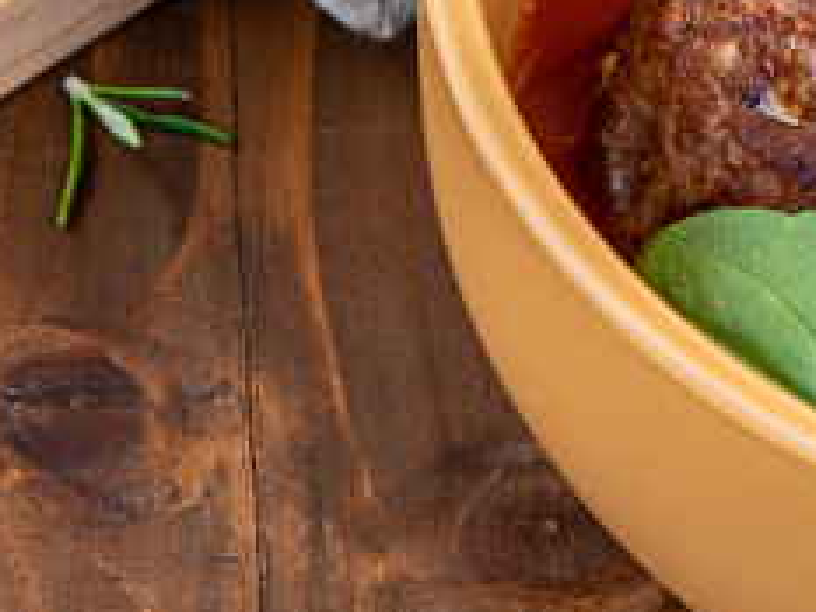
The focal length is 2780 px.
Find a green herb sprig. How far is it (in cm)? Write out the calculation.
Position in the image: (120, 127)
Edge pixels: (75, 145), (187, 96)
Apparent size = √((187 - 75)² + (145 - 96)²) = 122 px
True size ≈ 1.6 cm
Distance = focal length · true size / apparent size = 2780 · 1.6 / 122 = 36.5 cm
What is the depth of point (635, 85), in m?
0.291
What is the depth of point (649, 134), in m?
0.290
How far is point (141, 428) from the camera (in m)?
0.338
